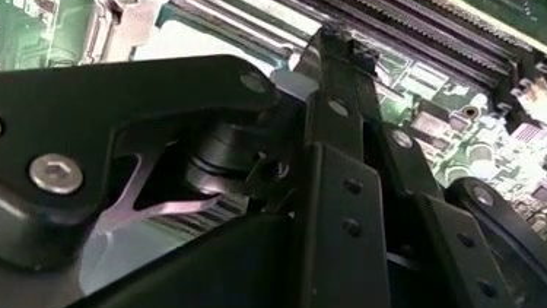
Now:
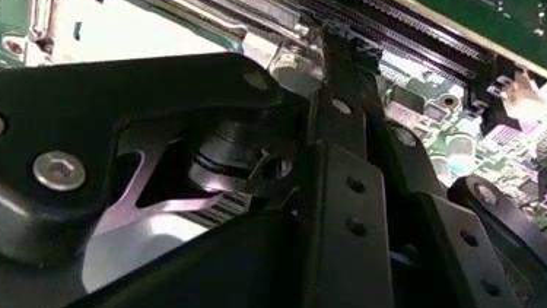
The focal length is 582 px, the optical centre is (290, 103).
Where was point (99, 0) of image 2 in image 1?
[158, 25]
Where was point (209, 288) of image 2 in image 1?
on the gripper
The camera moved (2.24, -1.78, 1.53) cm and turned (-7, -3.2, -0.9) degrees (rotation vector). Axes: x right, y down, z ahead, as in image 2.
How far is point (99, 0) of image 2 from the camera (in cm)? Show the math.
Same point in image 1: (158, 25)
Lens distortion: small
Without the rotation = (158, 25) rotated by (7, 3.2, 0.9) degrees = (191, -50)
Parallax in x = 191 - 99 = 92 px
Pixels from centre = 191 - 290 = -99 px
Depth = (focal length * move right - pixels from centre * move ahead) / parallax = (582 * 2.24 - (-99) * 1.53) / 92 = (1303.68 - (-151.47)) / 92 = 1455.15 / 92 = 15.8 cm
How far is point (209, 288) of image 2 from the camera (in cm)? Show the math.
Same point in image 1: it moves with the camera, so can't triangulate
Estimated depth ≈ 7.1 cm
